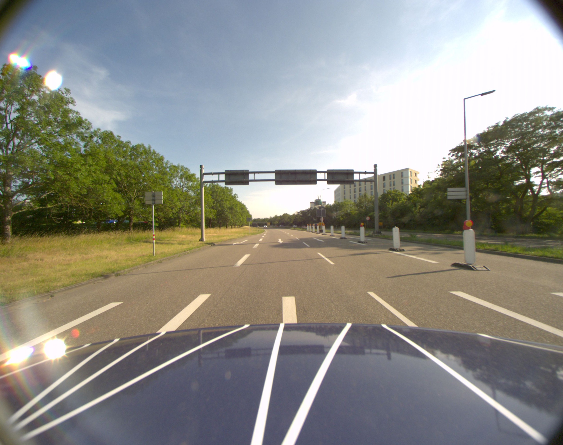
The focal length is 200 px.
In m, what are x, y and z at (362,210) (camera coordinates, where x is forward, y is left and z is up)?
(51.61, -20.80, 3.69)

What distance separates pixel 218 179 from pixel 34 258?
12935mm

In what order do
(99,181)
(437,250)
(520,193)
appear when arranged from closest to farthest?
(437,250) → (99,181) → (520,193)

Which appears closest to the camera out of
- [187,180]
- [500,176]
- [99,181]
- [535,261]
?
[535,261]

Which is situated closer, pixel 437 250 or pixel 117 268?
pixel 117 268

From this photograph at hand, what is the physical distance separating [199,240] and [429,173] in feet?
149

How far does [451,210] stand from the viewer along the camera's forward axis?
29.5 meters

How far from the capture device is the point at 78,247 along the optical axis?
11141 millimetres

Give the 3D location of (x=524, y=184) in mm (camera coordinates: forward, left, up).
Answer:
(21341, -26062, 4346)

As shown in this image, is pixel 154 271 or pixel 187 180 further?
pixel 187 180

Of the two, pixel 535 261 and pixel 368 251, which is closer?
pixel 535 261

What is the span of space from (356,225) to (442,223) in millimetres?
20655

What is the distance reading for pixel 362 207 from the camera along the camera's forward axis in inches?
1971

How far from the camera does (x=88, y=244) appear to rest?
519 inches

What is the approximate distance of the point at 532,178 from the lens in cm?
2416

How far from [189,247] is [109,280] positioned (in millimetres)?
8686

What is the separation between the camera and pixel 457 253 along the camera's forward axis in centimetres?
956

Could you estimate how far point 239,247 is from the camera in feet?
48.0

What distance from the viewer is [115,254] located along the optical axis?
38.1ft

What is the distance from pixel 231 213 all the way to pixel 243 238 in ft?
77.9

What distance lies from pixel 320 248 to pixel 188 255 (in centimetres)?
826

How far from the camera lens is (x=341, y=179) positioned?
1996 centimetres

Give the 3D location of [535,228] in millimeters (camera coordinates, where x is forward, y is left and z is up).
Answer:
(23880, -30537, -416)
